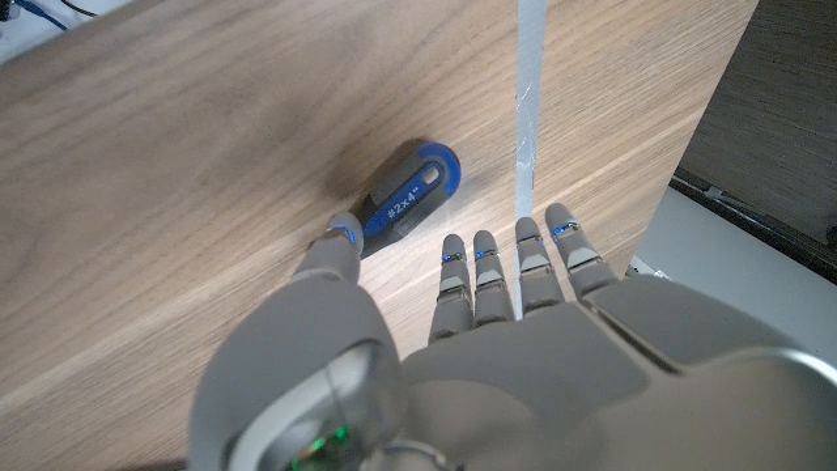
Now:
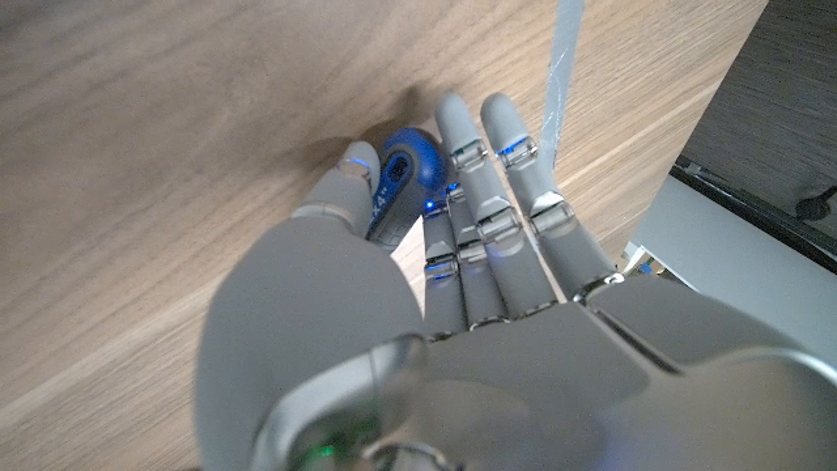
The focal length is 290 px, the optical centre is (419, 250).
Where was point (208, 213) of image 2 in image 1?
[211, 219]
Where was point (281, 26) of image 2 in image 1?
[271, 71]
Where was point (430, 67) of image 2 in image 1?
[402, 100]
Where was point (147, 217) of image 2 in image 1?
[160, 220]
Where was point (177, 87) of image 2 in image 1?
[188, 117]
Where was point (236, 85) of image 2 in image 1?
[234, 116]
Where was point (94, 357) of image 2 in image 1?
[112, 339]
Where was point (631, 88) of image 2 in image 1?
[604, 116]
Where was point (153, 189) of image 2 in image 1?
[167, 197]
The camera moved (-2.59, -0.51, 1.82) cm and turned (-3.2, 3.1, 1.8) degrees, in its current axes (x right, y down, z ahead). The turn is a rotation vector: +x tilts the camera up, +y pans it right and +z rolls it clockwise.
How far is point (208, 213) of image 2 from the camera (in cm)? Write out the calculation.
Match in image 1: (211, 219)
Lens distortion: small
Corrected for the turn = (211, 219) rotated by (3.2, -3.1, -1.8) degrees = (183, 208)
Parallax in x = 183 - 208 = -25 px
Pixels from centre = 183 - 419 = -236 px
Depth = (focal length * move right - pixels from centre * move ahead) / parallax = (290 * (-2.59) - (-236) * 1.82) / (-25) = (-751.1 - (-429.52)) / (-25) = -321.58 / (-25) = 12.9 cm
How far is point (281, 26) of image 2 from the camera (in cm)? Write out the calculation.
Match in image 1: (271, 71)
Lens distortion: small, but non-square pixels can throw off triangulation
Estimated depth ≈ 10.3 cm
